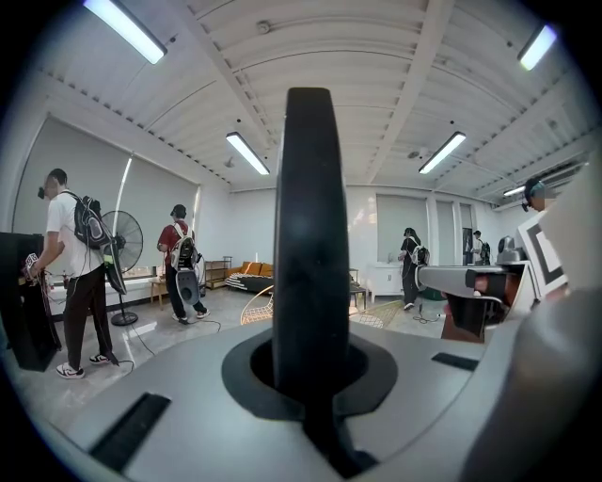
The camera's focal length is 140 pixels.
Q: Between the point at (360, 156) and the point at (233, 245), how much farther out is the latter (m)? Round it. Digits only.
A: 1.4
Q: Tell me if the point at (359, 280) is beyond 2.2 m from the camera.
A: yes
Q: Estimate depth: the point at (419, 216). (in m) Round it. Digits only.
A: 3.1
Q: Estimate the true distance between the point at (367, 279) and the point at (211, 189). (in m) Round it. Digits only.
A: 4.6
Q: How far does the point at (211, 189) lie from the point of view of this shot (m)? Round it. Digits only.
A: 3.3
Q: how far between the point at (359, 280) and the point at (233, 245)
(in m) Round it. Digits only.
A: 3.5
